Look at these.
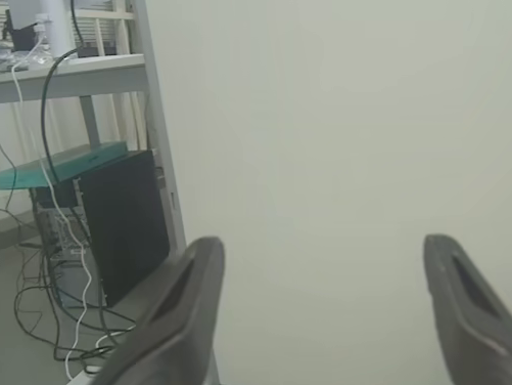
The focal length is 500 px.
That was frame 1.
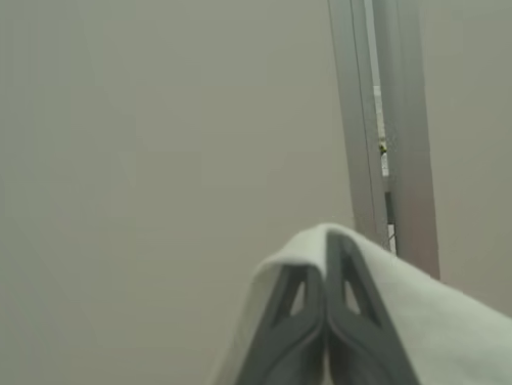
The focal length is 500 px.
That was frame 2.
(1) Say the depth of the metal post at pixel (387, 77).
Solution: 16.5 in
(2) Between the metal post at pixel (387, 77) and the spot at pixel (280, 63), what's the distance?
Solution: 3.6 in
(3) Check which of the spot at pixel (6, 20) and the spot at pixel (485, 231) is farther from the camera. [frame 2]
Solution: The spot at pixel (485, 231)
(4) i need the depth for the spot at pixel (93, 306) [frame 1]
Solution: 69.8 in
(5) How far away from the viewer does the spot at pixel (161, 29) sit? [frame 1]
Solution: 36.1 in
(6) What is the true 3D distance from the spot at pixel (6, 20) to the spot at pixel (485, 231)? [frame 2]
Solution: 16.8 in
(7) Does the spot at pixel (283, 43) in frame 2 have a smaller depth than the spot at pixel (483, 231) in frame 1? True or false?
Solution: True
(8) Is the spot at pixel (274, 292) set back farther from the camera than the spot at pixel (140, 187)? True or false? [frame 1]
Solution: False
